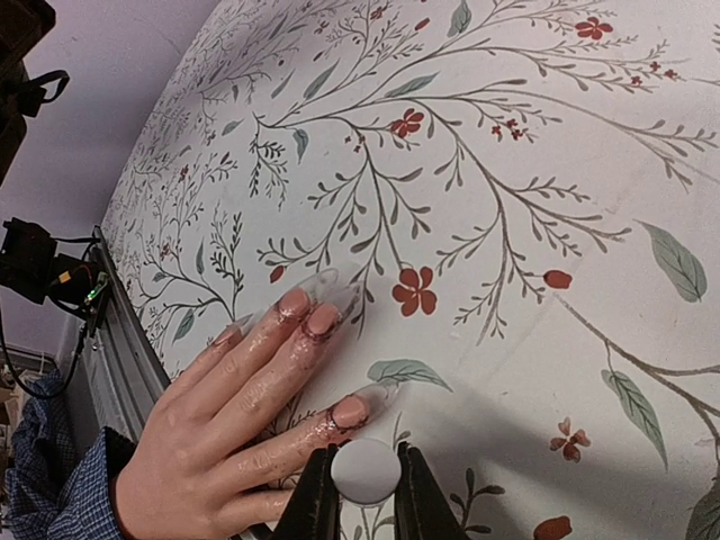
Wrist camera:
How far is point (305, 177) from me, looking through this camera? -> 189 millimeters
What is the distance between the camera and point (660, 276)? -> 80 millimeters
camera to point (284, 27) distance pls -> 285 millimeters
